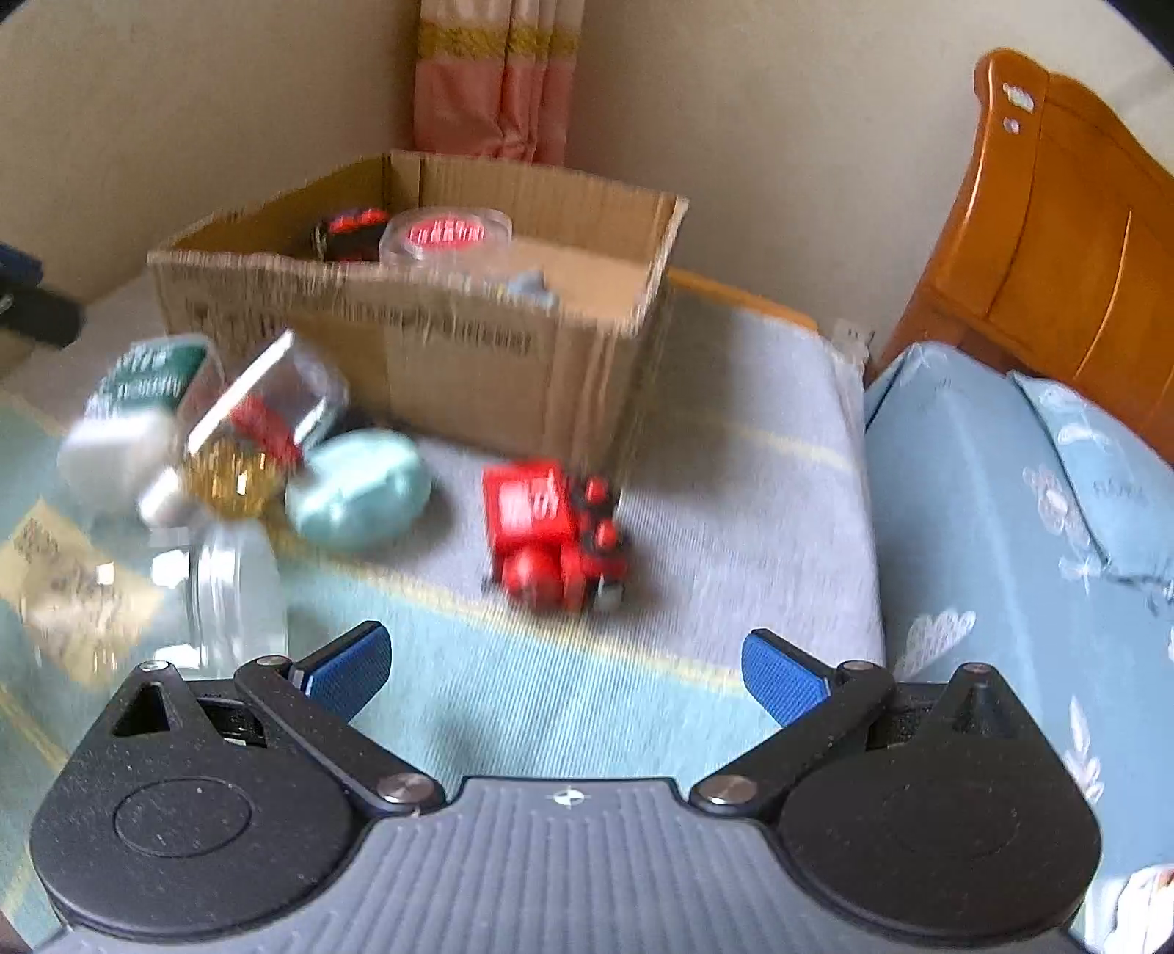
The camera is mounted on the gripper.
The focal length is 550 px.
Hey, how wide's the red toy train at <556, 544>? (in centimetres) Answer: Approximately 4.4 centimetres.
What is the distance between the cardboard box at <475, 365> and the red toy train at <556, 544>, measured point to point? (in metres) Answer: The distance is about 0.078 metres.
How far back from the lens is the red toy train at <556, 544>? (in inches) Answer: About 7.4 inches.
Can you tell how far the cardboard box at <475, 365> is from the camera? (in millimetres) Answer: About 207 millimetres from the camera.
